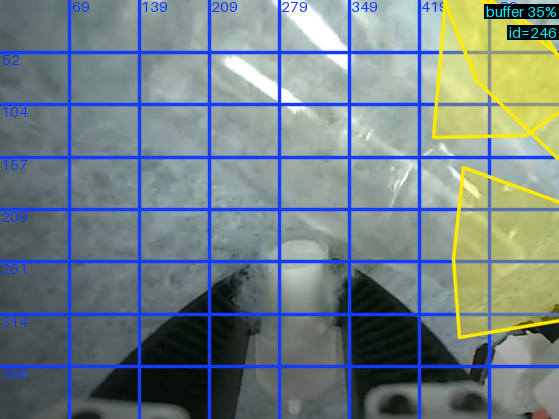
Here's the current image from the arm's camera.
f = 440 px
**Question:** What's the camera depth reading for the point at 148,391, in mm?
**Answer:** 86mm

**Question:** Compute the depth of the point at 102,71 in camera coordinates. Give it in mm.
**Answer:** 82mm

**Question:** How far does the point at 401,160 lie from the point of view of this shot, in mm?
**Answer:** 120mm

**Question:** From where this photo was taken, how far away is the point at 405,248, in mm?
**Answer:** 144mm

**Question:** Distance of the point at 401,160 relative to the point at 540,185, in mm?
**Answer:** 63mm

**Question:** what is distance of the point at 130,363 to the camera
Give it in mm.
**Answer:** 92mm

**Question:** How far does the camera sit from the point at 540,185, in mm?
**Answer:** 149mm

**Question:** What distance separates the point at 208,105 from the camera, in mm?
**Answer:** 92mm

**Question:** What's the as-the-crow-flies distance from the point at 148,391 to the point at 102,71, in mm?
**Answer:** 61mm

